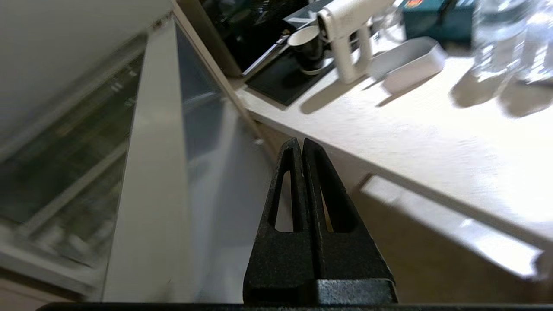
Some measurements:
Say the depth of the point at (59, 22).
46.7 centimetres.
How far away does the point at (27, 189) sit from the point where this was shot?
59.3 centimetres.
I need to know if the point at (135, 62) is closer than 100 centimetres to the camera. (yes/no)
Yes.
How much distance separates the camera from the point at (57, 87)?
49.3 centimetres.
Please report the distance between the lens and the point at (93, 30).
49.8 centimetres.
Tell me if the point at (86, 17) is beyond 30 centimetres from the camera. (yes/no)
Yes.
